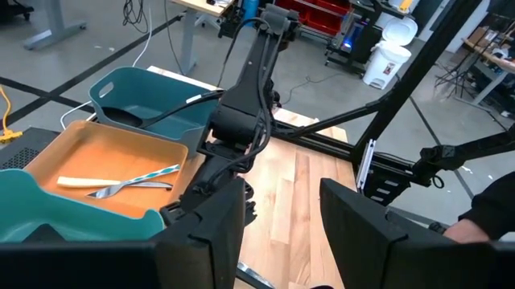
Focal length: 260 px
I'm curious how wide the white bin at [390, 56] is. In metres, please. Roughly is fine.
0.4 m
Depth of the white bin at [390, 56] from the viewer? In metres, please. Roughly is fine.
3.5 m
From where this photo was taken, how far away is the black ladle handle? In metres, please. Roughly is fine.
0.7 m
